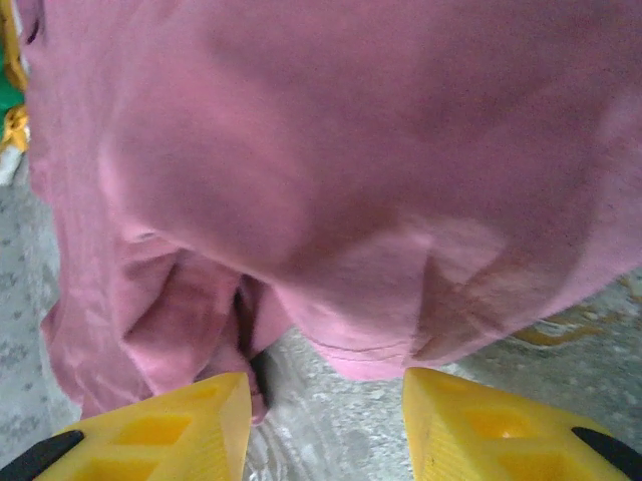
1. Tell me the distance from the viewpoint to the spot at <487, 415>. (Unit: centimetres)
Roughly 7.1 cm from the viewpoint.
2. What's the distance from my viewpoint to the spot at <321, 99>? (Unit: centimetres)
Looks like 11.0 cm.
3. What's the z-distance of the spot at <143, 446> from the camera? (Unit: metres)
Its depth is about 0.061 m.
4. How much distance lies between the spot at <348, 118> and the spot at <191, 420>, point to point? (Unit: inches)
About 3.2 in apart.
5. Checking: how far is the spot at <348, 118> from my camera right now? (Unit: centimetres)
It's roughly 10.8 cm from the lens.
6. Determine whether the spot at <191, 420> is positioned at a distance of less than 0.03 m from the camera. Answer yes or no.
No.
